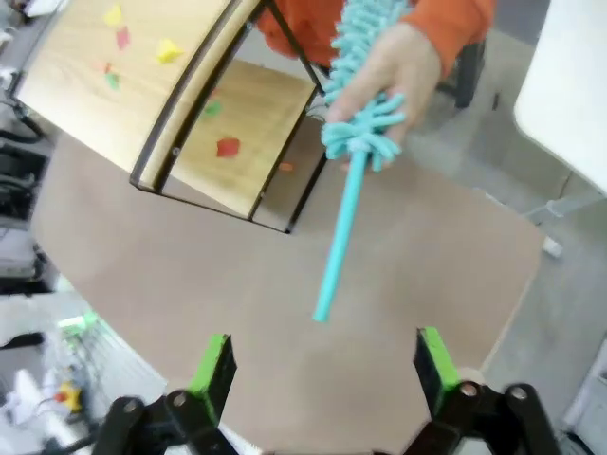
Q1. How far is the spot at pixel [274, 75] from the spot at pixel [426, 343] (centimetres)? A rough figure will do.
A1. roughly 42 centimetres

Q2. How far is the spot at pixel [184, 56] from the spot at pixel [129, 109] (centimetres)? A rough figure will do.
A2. roughly 7 centimetres

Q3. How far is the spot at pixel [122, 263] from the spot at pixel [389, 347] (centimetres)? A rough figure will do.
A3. roughly 58 centimetres

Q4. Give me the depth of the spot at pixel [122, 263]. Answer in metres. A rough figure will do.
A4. The spot at pixel [122, 263] sits about 0.69 metres away.

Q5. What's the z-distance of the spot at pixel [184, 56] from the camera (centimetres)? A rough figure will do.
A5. The camera is 26 centimetres from the spot at pixel [184, 56].

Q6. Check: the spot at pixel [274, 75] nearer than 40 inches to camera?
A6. Yes

